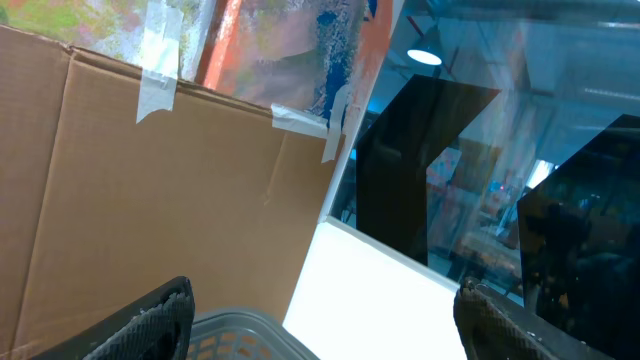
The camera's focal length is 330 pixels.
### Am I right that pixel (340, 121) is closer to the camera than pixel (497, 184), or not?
nope

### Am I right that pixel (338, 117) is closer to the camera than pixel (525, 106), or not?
nope

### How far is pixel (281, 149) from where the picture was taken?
671 mm

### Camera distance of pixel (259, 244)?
723 mm

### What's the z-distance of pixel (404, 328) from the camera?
744 mm

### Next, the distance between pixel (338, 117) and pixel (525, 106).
396 mm

